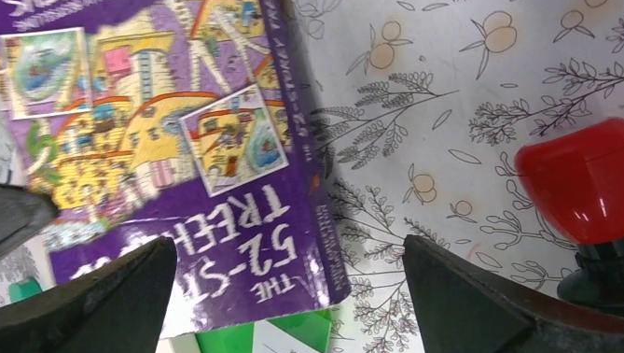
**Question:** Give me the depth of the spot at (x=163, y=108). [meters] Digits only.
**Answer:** 0.180

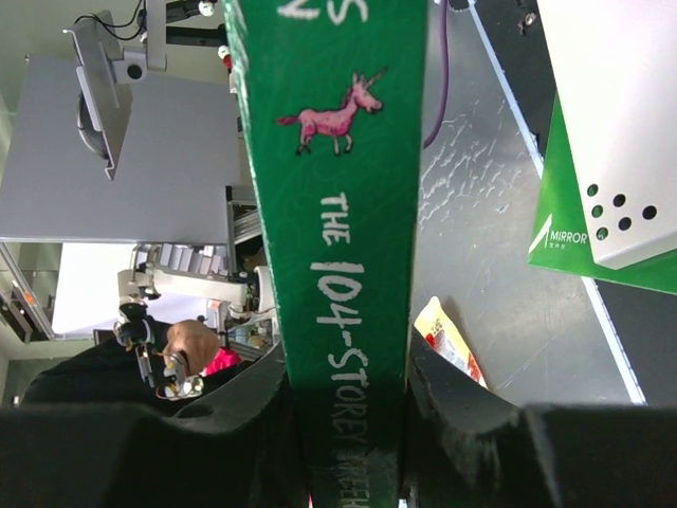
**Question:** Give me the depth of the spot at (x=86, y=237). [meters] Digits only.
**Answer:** 2.056

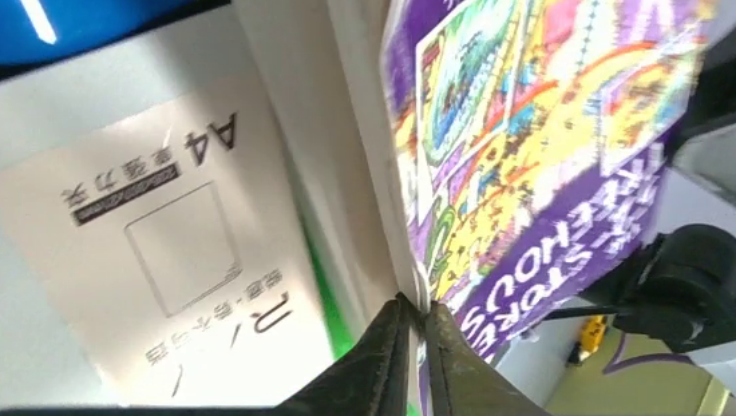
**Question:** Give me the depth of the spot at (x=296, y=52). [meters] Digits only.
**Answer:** 0.123

